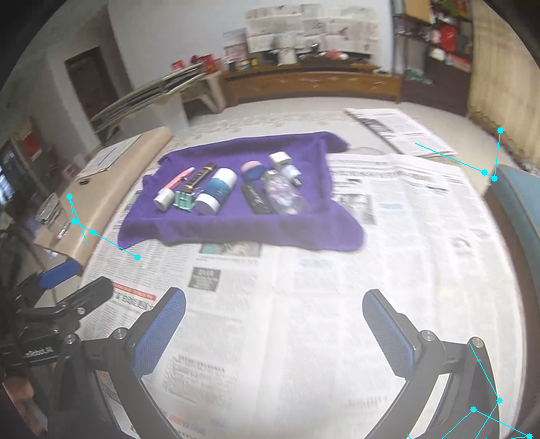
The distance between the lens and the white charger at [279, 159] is 32 centimetres.
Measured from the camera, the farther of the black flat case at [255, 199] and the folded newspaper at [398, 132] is the folded newspaper.
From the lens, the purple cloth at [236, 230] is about 25 centimetres away.
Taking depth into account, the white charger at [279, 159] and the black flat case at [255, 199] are 9 centimetres apart.
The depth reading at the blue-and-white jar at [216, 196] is 29 centimetres.
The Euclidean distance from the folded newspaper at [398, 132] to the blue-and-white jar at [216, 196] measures 44 centimetres.
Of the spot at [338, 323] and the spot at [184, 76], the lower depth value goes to the spot at [338, 323].
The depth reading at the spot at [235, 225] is 25 centimetres.
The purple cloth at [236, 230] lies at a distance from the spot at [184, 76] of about 159 centimetres.
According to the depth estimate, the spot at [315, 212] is 25 centimetres from the camera.
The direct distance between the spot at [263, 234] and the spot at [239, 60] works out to 227 centimetres.
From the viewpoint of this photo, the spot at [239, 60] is 162 centimetres away.
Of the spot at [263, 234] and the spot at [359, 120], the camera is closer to the spot at [263, 234].
